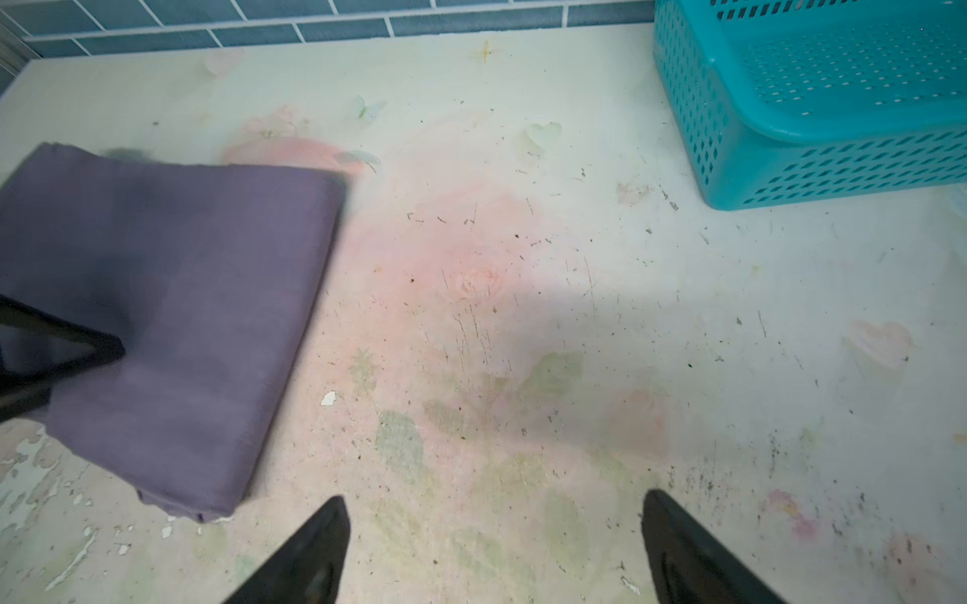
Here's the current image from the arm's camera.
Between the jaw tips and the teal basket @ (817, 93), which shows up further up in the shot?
In the shot, the teal basket @ (817, 93) appears further up.
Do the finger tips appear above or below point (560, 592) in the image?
The finger tips appear above point (560, 592) in the image.
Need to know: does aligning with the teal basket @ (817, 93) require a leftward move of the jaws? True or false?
false
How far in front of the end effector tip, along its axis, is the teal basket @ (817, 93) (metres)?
About 0.30 m, forward only.
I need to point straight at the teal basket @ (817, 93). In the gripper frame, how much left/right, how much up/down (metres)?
Go 0.30 m right and 0.12 m up.
